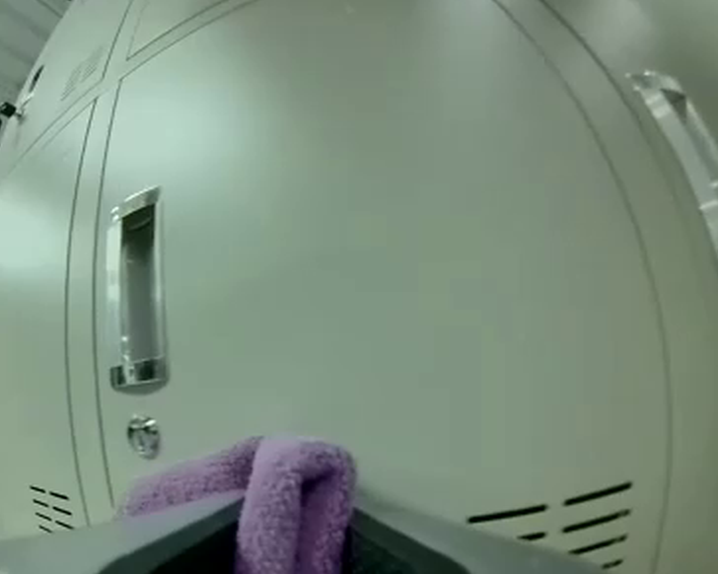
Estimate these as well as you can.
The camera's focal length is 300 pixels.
greater camera distance (the spot at (334, 285), the spot at (127, 109)) = spot at (127, 109)
range to the spot at (543, 186) (centimeters) = 11
the spot at (395, 403) depth estimate (centimeters) = 10
farther object (the spot at (273, 389) | the spot at (484, 93)) = spot at (484, 93)
camera depth of the spot at (265, 141) (centimeters) = 14
the spot at (543, 186) → the spot at (273, 389) length (centimeters) = 13
